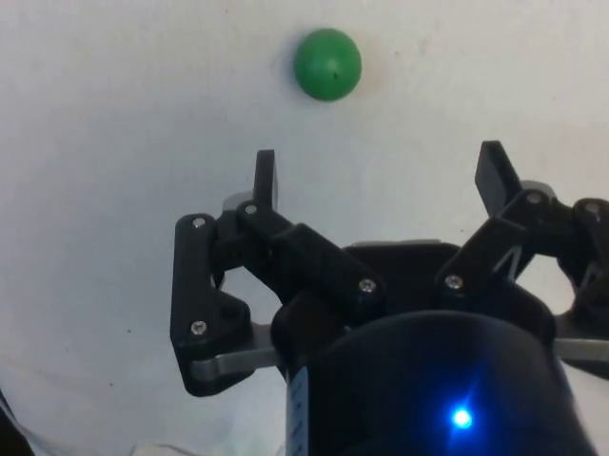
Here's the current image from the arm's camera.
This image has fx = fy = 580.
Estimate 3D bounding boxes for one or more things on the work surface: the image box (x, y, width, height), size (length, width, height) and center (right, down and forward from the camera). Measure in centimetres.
- green ball: [294, 28, 68, 74]; [3.9, 3.6, 4.0]; [1.5, -10.6, 36.4] cm

